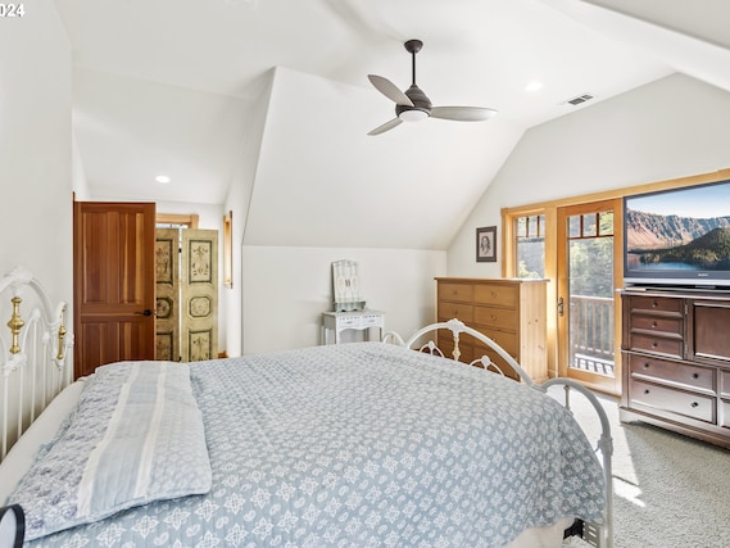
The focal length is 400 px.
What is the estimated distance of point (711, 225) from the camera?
279 cm

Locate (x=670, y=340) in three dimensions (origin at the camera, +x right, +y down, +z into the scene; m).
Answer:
(2.27, 0.50, 2.90)

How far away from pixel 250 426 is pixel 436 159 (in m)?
3.97

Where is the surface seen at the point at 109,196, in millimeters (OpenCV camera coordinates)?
(-3531, -1067, 5651)

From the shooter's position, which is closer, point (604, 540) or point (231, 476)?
point (231, 476)

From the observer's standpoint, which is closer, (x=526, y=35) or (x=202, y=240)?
(x=526, y=35)

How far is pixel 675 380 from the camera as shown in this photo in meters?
2.88

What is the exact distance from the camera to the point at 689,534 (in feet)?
6.13

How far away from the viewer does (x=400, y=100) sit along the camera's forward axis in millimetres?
2753

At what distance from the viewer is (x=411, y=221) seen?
5284 mm

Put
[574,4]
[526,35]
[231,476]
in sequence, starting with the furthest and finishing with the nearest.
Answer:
1. [526,35]
2. [574,4]
3. [231,476]

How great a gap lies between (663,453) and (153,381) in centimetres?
319

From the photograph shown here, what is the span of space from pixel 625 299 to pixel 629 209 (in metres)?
0.76

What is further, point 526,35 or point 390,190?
point 390,190

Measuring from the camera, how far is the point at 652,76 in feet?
11.0

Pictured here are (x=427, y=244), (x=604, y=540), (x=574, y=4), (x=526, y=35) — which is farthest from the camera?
(x=427, y=244)

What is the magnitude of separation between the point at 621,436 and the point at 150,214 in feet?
14.3

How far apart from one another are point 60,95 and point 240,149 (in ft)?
7.41

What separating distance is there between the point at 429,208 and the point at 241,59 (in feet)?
9.30

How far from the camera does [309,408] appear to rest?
59.6 inches

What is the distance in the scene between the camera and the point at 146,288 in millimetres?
3712

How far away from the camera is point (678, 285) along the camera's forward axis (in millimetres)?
2980

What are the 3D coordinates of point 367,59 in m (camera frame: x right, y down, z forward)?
(0.02, -1.70, 3.17)
